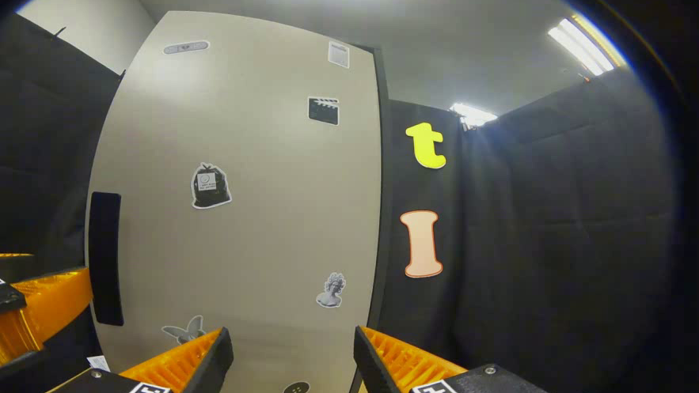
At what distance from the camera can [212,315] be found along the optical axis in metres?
0.19

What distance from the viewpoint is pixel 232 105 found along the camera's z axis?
236 mm

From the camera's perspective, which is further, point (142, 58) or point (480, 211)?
point (480, 211)

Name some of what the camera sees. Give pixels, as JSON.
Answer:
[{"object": "pale grey ceiling", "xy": [465, 31]}]

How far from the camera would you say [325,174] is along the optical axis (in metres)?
0.30

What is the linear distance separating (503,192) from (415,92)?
98.7cm

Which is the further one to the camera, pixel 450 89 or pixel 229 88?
pixel 450 89

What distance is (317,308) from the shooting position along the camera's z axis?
26.9cm

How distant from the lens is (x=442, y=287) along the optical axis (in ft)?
3.07

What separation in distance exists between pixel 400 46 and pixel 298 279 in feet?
7.83

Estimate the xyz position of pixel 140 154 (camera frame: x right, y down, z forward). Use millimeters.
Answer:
(-188, -51, 171)

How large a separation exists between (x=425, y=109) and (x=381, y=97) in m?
1.11

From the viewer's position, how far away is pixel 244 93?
246 millimetres

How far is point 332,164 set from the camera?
30.6cm

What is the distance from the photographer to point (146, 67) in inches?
6.90

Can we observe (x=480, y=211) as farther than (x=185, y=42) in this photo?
Yes

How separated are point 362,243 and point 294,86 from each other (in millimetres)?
245

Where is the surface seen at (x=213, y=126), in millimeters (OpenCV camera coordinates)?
(-133, -86, 221)
